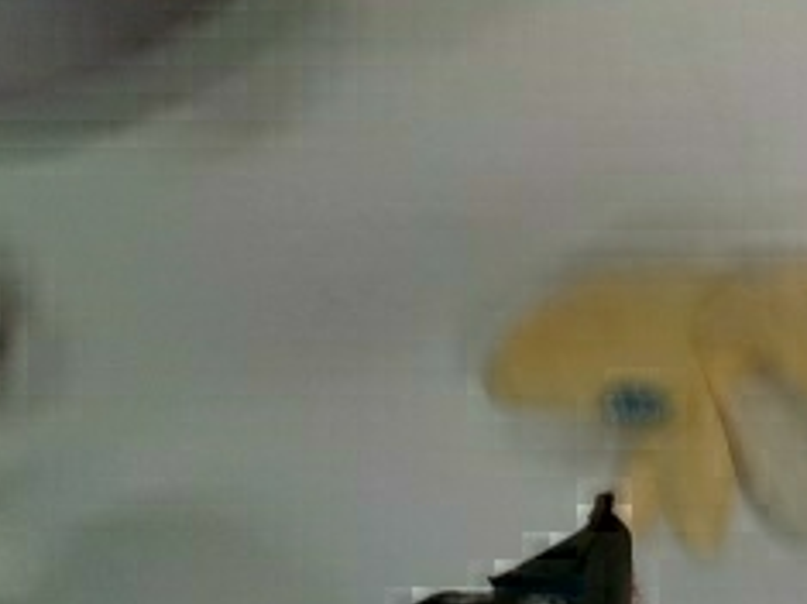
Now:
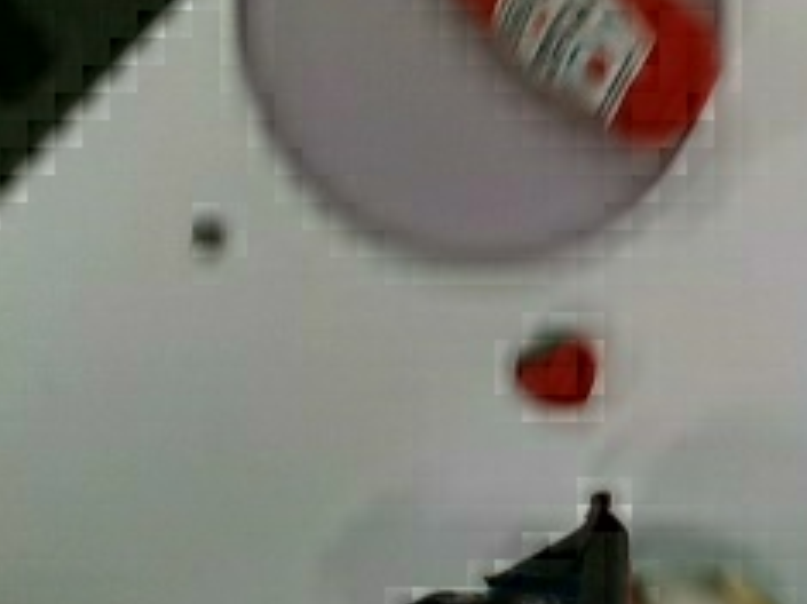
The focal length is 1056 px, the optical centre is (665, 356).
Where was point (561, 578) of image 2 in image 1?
on the gripper
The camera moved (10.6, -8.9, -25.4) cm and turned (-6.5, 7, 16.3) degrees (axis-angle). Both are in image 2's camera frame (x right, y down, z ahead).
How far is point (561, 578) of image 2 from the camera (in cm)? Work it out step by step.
Match in image 1: it moves with the camera, so can't triangulate
Depth: about 13.0 cm
